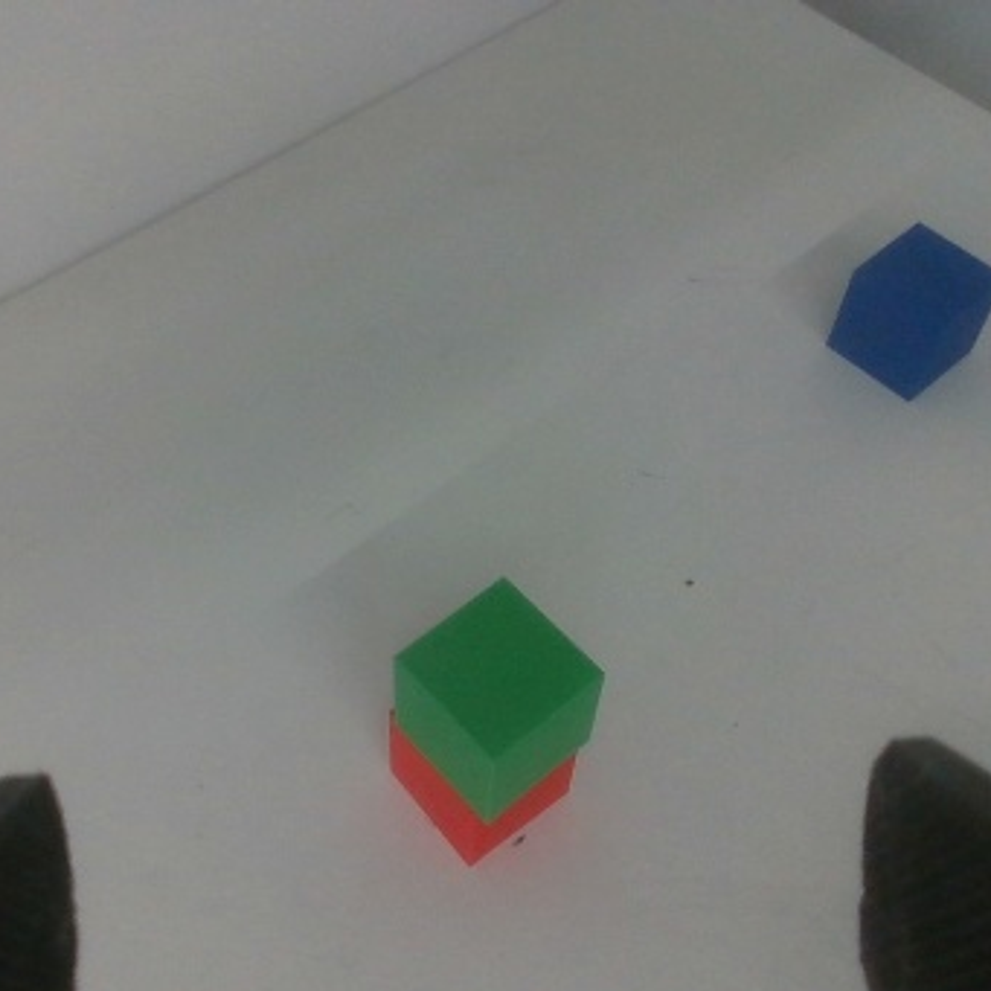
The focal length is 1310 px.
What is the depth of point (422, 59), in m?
0.77
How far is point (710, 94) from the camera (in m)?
0.81
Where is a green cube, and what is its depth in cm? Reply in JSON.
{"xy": [498, 681], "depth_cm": 42.2}
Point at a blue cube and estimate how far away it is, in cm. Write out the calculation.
Location: (922, 289)
Edges: (872, 374), (954, 244)
Size in the image = sqrt((954 - 872)**2 + (374 - 244)**2) = 154 px
Real size ~ 7.1 cm
Depth = focal length * real size / size in the image = 1310 * 7.1 / 154 = 60.4 cm
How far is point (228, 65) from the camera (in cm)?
67.2
